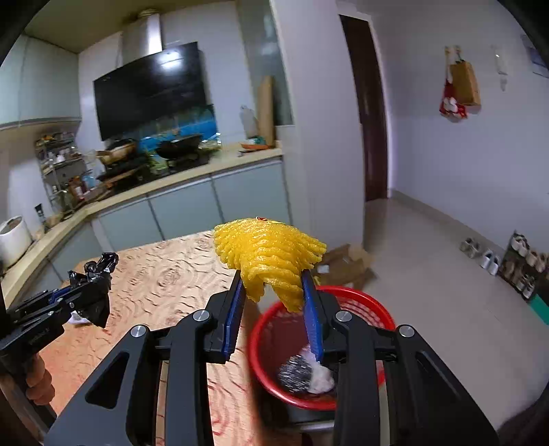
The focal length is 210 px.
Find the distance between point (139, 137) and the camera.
125 cm.
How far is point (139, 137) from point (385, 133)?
228 cm.
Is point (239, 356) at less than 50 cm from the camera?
Yes.
